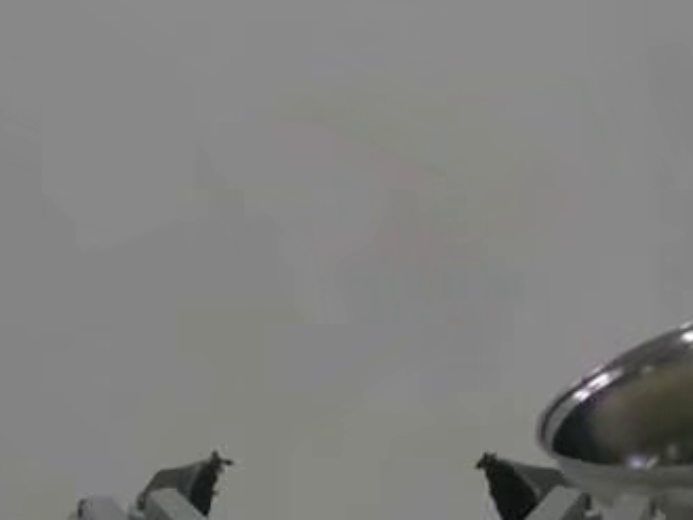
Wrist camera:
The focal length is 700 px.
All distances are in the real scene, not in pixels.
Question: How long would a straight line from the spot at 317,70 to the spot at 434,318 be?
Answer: 25.1 cm

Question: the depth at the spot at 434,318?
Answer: 64.4 cm

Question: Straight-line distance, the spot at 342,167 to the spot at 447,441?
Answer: 27.0 cm

